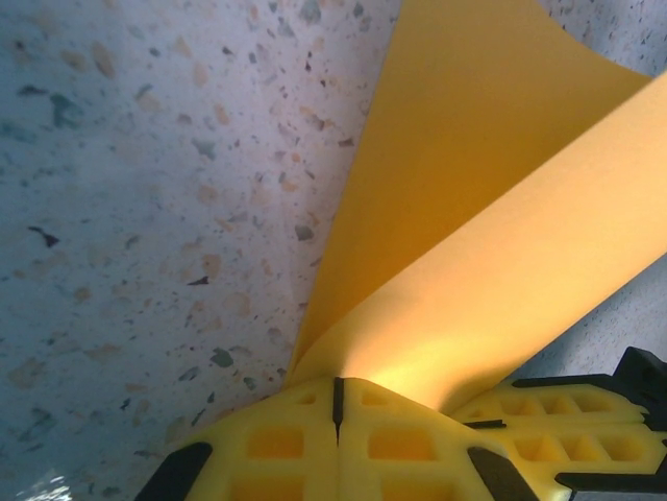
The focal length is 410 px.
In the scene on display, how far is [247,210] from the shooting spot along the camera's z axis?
0.065m

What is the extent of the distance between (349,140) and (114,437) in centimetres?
6.3

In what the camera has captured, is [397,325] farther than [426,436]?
Yes

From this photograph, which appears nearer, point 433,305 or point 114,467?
point 114,467

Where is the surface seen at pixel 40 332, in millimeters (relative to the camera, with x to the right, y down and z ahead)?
(-39, 11, 53)

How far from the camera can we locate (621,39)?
0.122m

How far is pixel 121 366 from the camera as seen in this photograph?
6.1cm

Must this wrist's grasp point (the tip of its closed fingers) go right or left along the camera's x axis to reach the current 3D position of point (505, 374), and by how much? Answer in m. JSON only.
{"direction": "right", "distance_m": 0.060}

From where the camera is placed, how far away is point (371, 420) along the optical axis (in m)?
0.070

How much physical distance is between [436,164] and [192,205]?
48 mm

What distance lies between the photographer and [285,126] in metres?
0.064

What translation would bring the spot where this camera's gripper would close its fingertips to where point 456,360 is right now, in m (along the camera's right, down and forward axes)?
(0.035, -0.002, 0.027)

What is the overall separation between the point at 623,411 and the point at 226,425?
0.419 ft

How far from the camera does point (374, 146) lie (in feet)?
0.248

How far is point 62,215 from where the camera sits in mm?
50

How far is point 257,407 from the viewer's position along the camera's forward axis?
74 millimetres

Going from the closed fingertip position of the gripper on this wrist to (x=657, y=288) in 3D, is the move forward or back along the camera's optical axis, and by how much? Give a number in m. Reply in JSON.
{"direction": "forward", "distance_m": 0.181}

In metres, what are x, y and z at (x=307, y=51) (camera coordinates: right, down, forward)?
(-0.004, -0.030, 0.062)

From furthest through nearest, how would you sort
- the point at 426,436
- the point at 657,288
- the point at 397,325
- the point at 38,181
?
the point at 657,288, the point at 397,325, the point at 426,436, the point at 38,181

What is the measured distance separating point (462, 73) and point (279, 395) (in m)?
0.071

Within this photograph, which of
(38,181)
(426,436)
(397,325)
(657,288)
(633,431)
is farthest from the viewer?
(657,288)

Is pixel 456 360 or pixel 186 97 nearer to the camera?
pixel 186 97

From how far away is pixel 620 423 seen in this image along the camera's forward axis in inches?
4.86

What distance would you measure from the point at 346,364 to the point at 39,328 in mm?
60

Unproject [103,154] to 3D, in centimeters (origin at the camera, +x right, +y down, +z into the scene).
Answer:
(-2.9, -1.2, 5.0)

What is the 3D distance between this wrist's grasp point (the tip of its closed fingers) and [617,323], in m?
0.222

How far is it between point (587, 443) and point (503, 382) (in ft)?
0.116
